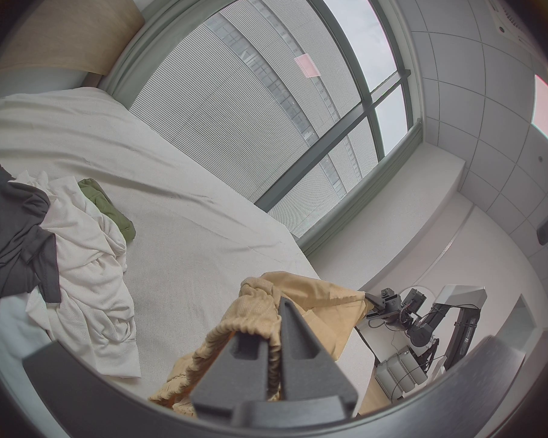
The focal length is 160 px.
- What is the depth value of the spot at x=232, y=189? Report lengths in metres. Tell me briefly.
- Maybe 1.11 metres.
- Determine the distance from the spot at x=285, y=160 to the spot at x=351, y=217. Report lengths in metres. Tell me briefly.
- Best guess: 1.24 metres.
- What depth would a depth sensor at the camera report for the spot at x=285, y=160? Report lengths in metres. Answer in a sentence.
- The spot at x=285, y=160 sits about 1.45 metres away.
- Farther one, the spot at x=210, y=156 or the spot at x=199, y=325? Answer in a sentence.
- The spot at x=210, y=156 is the farther one.
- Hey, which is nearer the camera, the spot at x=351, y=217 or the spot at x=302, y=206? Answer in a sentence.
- That's the spot at x=302, y=206.
